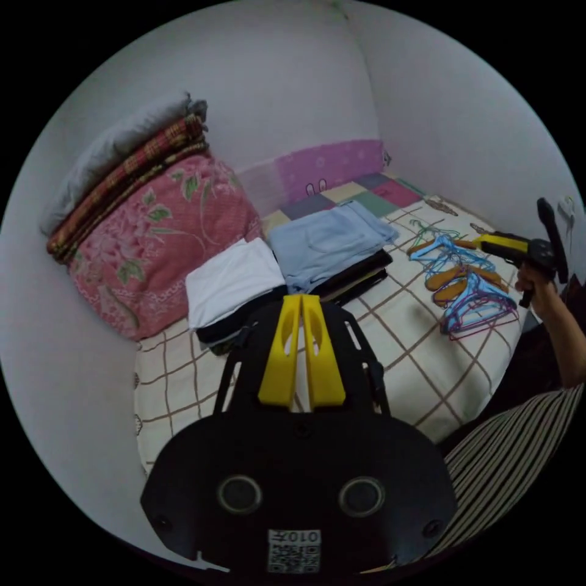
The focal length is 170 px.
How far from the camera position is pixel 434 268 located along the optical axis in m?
0.65

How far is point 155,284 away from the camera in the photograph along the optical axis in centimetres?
67.9

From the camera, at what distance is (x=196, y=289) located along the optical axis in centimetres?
54.4

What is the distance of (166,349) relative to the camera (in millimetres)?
818

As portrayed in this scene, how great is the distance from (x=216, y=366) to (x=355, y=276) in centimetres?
69.1

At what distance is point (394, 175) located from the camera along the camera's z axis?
1220 millimetres

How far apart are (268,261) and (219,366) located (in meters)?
0.50

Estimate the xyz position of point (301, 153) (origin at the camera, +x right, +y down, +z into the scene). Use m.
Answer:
(0.038, -1.079, 0.998)

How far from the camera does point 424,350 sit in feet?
1.61

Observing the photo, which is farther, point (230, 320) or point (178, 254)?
point (178, 254)

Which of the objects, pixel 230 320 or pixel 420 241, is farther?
pixel 420 241

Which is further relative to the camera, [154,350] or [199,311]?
[154,350]

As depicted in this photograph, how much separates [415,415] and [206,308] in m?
0.74

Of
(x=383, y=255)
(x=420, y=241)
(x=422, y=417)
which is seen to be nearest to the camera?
(x=422, y=417)

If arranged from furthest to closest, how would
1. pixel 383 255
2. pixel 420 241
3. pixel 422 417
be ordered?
pixel 420 241, pixel 383 255, pixel 422 417

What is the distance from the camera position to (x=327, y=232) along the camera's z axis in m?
0.60

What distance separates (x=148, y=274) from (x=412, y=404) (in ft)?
3.90

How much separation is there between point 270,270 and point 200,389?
0.61 metres

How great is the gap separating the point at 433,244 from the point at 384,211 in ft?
1.38

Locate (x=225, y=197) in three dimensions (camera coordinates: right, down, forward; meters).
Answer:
(-0.336, -0.483, 0.691)

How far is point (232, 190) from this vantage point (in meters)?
0.71

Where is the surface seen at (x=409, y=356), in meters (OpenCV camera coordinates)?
(0.396, 0.201, 0.502)

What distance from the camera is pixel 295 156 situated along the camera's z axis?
1.01 metres
